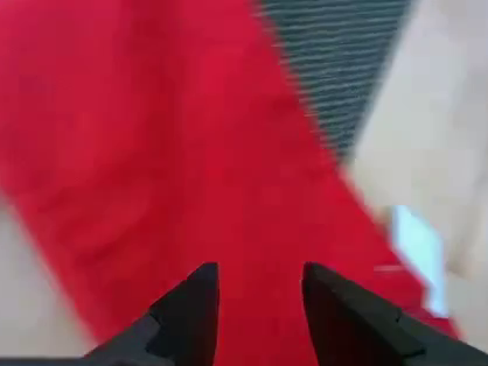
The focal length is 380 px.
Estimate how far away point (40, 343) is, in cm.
13.6
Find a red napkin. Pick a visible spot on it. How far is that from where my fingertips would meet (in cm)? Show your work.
Where the fingertips would meet: at (262, 279), depth ≈ 11.0 cm
Red napkin: at (143, 133), depth ≈ 15.0 cm
Ahead = object depth − fingertip depth = 15.0 − 11.0 = 4.0 cm
Right of the fingertips ≈ -4.4 cm
Down from the fingertips ≈ -5.1 cm
Distance = √(ahead² + right² + down²) = √(4.0² + (-4.4)² + (-5.1)²) = 7.8 cm
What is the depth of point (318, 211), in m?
0.172
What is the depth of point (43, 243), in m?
0.138
